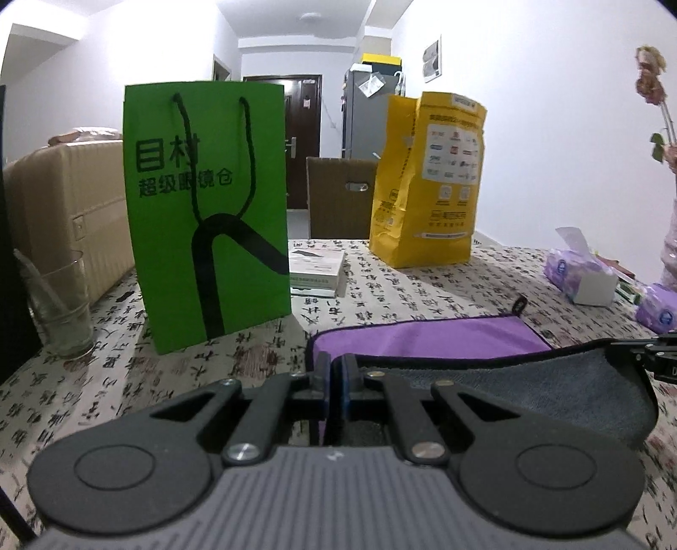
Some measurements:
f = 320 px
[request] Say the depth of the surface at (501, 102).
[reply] 119.3cm
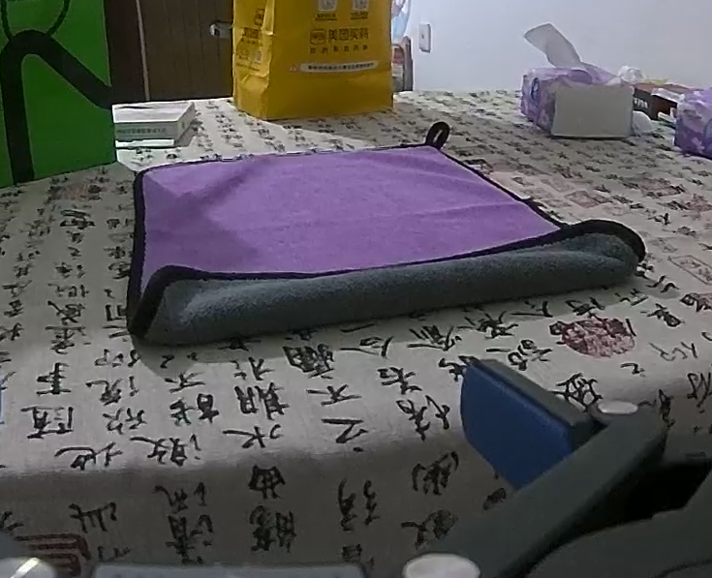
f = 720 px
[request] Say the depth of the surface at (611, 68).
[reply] 133.1cm
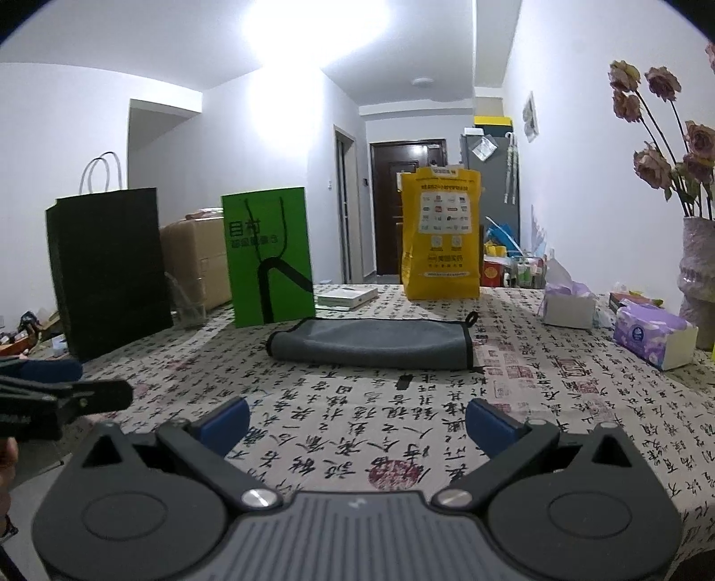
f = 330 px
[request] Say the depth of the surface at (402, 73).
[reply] 313.4cm
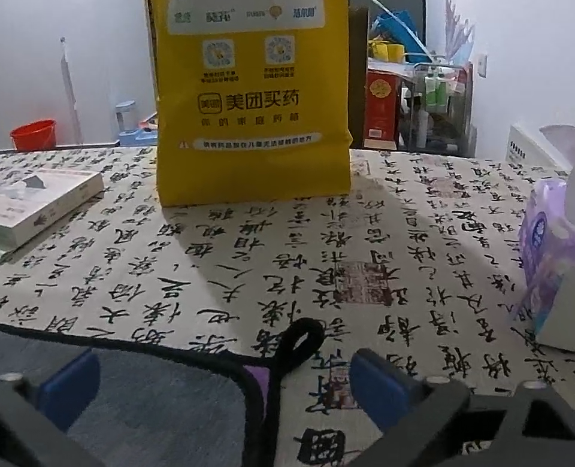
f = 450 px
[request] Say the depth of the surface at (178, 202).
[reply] 40.4cm
